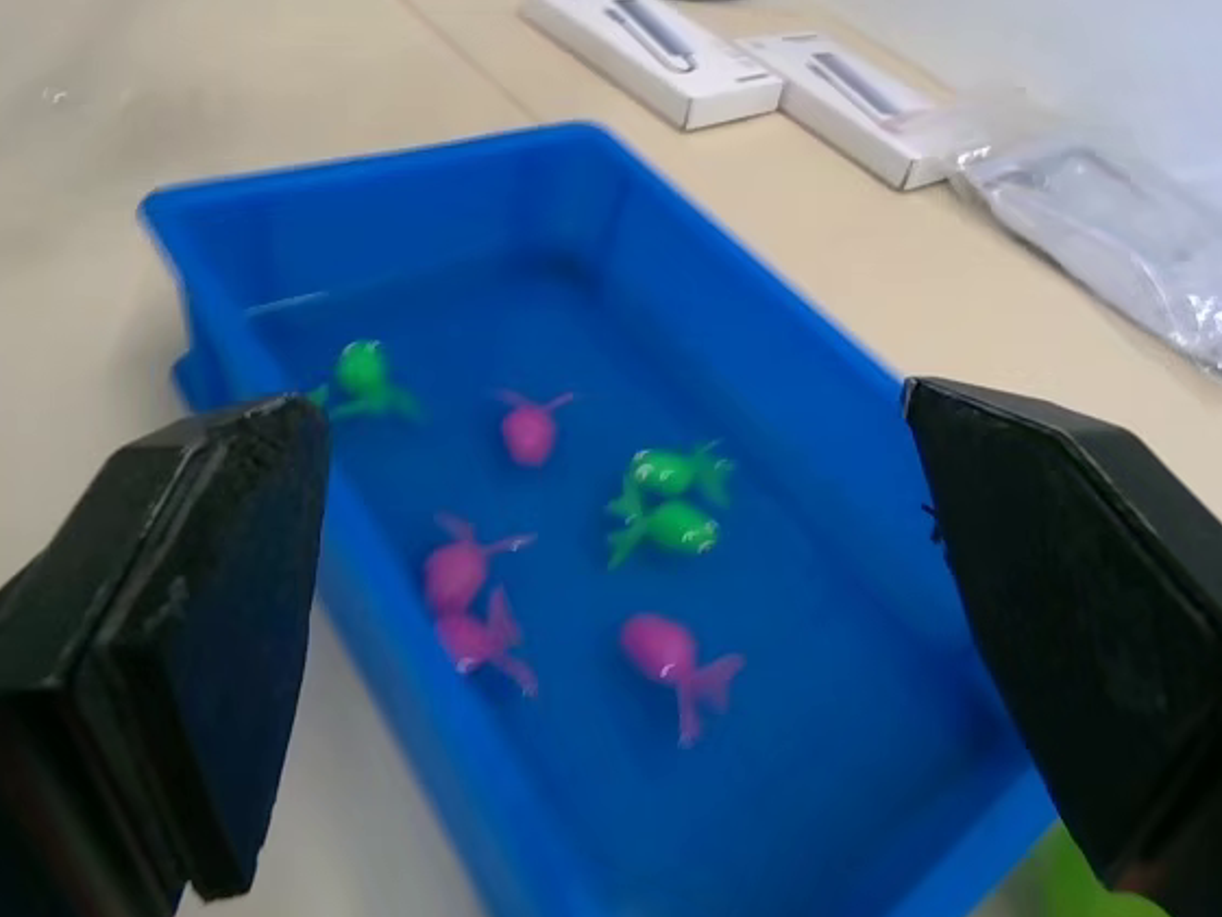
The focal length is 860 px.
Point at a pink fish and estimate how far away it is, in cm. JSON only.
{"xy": [663, 650], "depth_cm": 24.9}
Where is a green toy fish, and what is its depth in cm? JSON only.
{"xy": [656, 471], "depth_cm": 29.4}
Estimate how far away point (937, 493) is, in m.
0.093
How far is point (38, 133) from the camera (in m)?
0.413
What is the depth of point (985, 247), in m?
0.531
